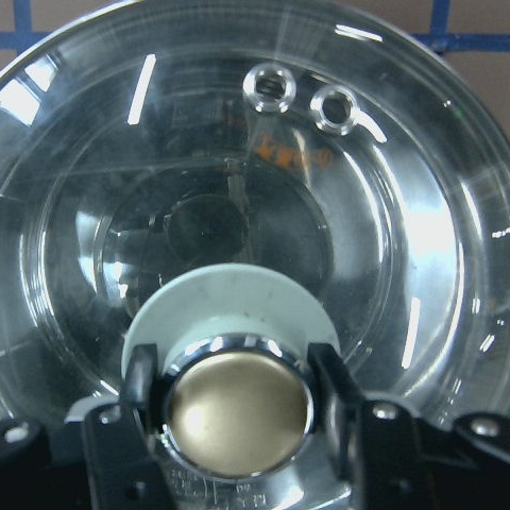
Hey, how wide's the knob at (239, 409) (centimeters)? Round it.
roughly 4 centimeters
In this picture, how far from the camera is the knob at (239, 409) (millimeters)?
roughly 134 millimeters
